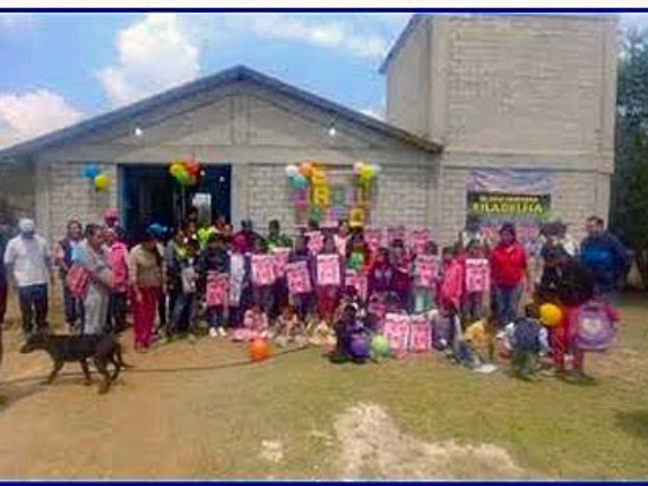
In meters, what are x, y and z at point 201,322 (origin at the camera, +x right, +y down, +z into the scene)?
(-1.60, 1.03, 10.66)

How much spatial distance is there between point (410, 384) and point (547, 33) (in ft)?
26.7

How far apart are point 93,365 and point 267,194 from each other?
5299mm

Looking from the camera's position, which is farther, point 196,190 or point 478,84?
point 196,190

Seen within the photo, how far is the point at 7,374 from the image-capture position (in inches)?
331

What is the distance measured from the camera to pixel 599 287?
915cm

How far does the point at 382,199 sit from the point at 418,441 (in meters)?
7.19

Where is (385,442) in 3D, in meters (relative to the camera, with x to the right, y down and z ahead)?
(0.47, 1.54, 6.35)

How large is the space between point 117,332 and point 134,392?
3021mm

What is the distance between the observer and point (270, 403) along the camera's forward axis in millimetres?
7127

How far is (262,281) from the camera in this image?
1010cm

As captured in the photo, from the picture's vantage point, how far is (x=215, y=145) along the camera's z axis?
13.0 meters

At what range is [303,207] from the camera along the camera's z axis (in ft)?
42.6

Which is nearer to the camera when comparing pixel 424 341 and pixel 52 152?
pixel 424 341

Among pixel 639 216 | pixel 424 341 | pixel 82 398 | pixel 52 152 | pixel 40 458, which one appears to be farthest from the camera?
pixel 639 216

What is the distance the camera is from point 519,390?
786 cm

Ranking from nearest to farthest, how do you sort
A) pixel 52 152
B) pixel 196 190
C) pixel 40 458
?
pixel 40 458, pixel 52 152, pixel 196 190

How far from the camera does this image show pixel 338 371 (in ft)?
27.4

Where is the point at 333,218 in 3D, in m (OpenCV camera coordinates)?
(0.15, -0.39, 13.02)

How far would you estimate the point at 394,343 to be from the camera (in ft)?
30.7

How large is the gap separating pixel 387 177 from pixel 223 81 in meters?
3.02

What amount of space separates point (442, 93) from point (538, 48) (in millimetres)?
1802
